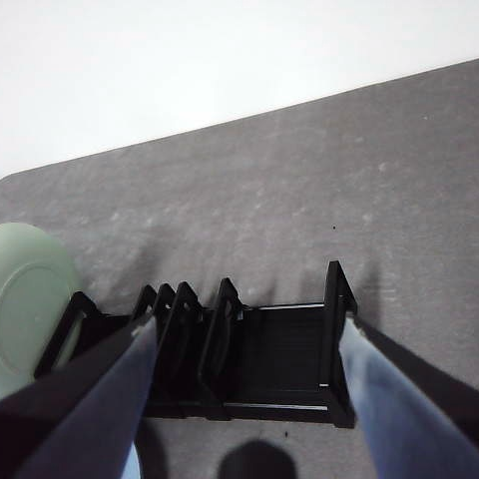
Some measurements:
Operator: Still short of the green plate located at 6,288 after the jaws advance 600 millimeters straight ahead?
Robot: No
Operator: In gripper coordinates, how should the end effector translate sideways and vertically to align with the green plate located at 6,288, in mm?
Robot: In the gripper frame, pointing the fingers straight at the green plate located at 6,288 calls for a shift of 224 millimeters to the left and 122 millimeters down.
